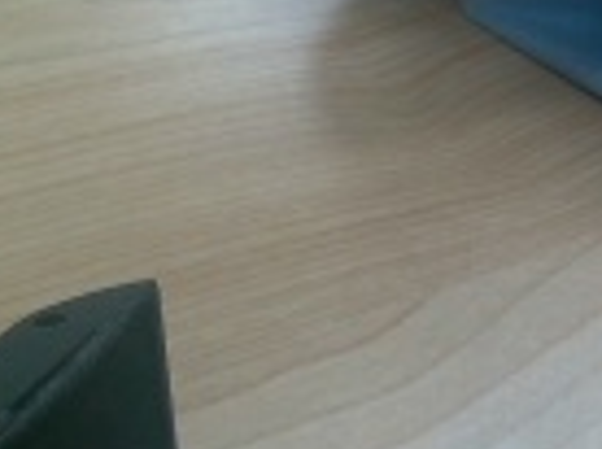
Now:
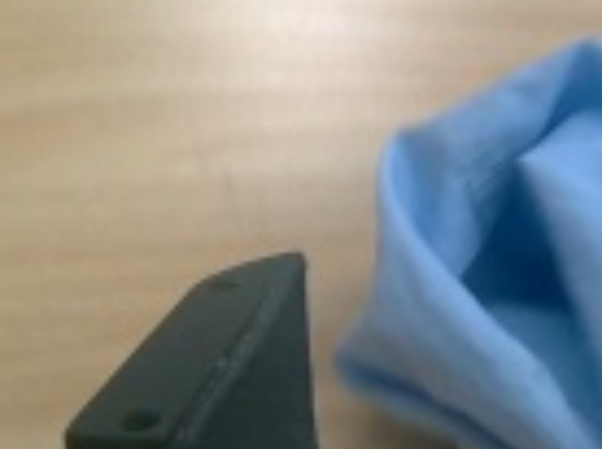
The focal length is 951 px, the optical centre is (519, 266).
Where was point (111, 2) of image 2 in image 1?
out of view
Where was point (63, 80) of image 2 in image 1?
out of view
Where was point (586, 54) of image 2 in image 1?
out of view
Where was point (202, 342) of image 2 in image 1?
on the gripper
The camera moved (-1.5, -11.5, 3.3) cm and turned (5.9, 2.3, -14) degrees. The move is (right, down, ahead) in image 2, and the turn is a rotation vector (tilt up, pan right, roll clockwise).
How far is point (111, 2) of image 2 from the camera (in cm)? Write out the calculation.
Same point in image 1: out of view, so can't triangulate
Estimated depth ≈ 25.0 cm
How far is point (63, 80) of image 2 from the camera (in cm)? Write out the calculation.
Same point in image 1: out of view, so can't triangulate
Estimated depth ≈ 23.0 cm
